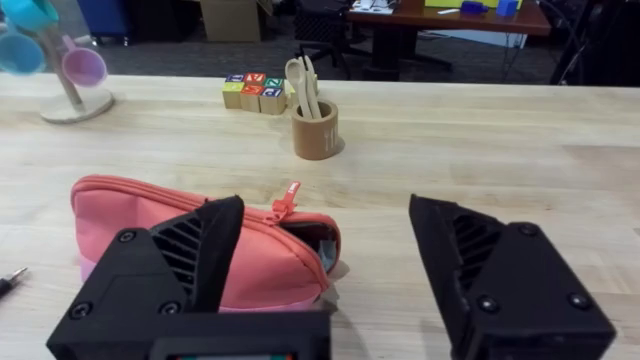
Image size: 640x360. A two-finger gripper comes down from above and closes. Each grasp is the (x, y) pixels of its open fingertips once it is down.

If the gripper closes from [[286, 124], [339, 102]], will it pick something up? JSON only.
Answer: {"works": true}

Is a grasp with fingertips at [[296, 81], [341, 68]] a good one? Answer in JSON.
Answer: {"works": false, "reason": "finger_hits_object"}

